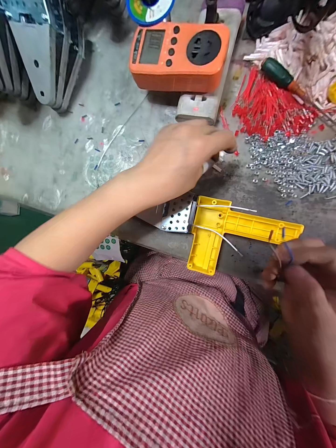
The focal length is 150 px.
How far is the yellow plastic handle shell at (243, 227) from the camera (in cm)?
23.7
